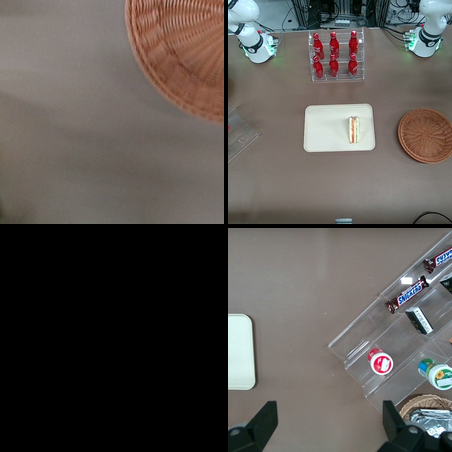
I'd like the distance from the camera to the spot at pixel <83, 26>. Roughly is fine.
around 60 cm
Which would the camera see as farther away: the spot at pixel <144, 9> or the spot at pixel <114, 107>?
the spot at pixel <114, 107>
Find the depth of the spot at pixel <55, 223>. Roughly is fine.
around 73 cm
